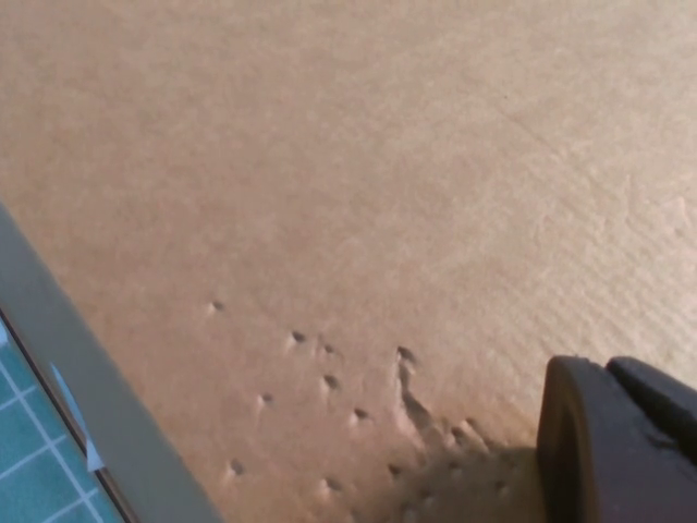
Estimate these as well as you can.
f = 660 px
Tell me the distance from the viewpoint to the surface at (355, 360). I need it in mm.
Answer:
The camera is 130 mm from the surface at (355, 360).
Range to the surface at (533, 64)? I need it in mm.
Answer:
186 mm.
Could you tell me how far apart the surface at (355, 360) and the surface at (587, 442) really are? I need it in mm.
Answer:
approx 52 mm
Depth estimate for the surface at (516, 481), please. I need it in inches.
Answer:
The depth is 4.7 in.
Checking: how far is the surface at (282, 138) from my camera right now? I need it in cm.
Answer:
Its depth is about 16.3 cm.
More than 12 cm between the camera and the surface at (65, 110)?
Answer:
Yes.
